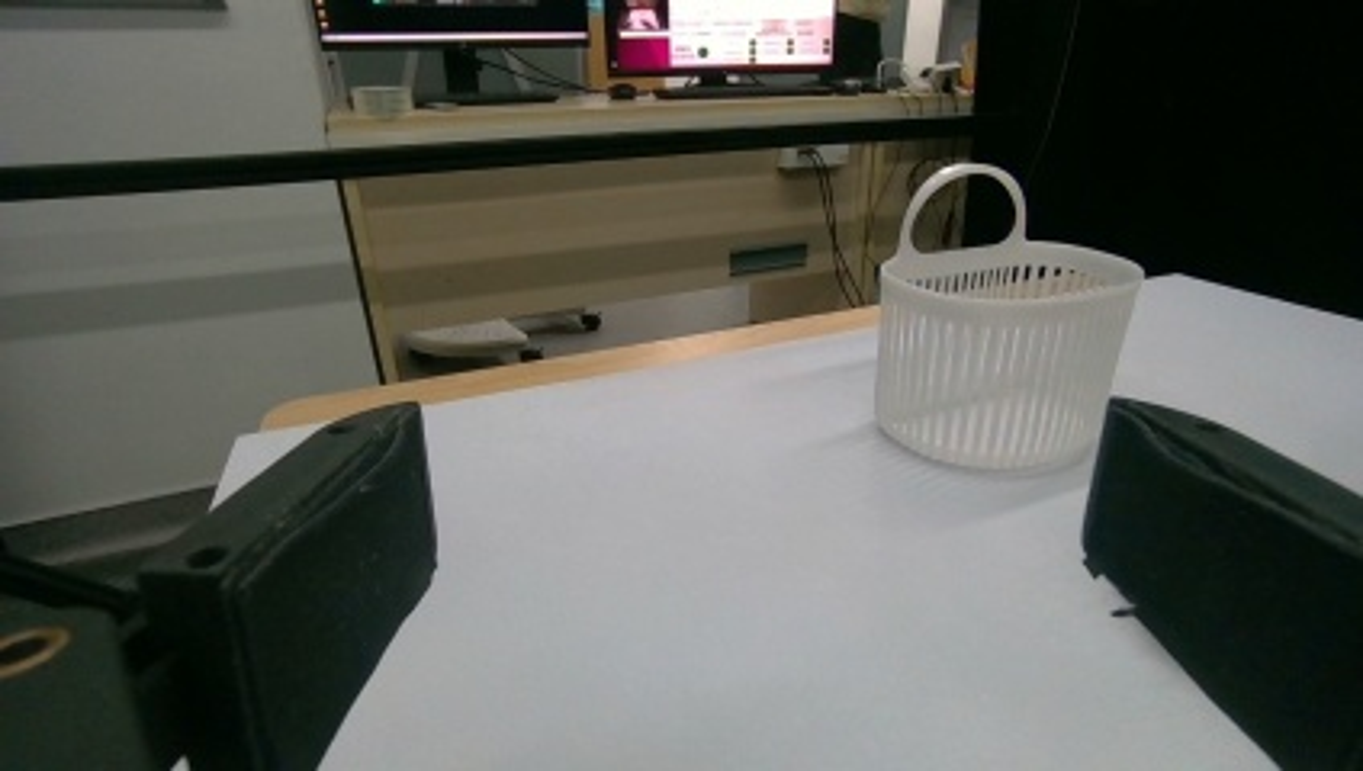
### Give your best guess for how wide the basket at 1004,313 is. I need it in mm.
122 mm

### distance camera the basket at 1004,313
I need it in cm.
31.3 cm

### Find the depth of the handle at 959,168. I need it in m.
0.372 m

